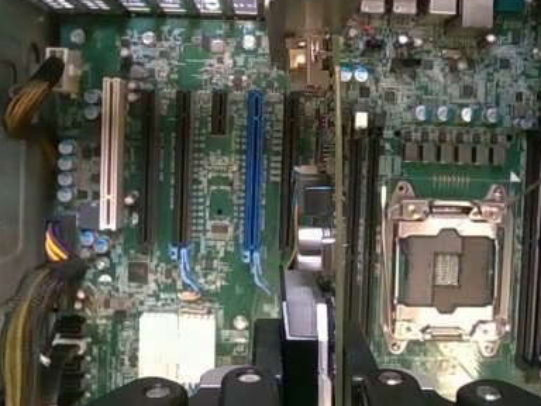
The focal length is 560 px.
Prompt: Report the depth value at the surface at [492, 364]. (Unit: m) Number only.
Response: 0.336

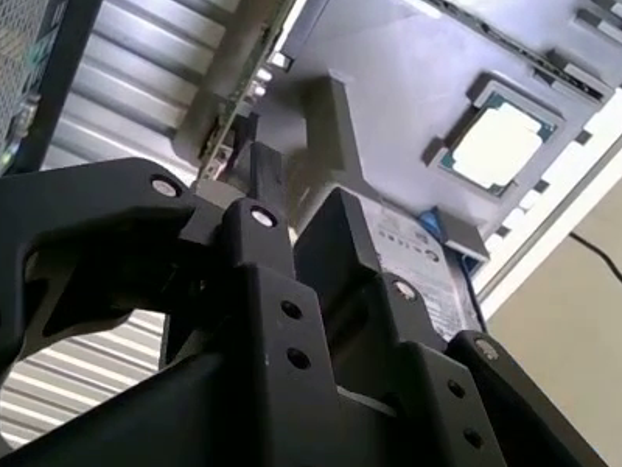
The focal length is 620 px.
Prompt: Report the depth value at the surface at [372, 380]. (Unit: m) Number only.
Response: 0.106

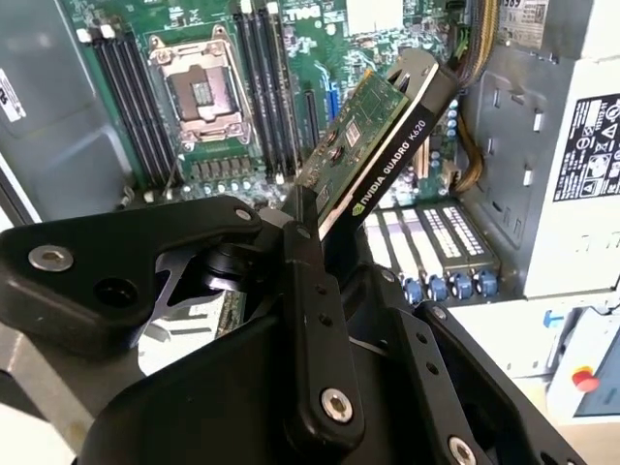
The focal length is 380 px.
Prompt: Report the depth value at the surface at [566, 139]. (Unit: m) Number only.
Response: 0.222

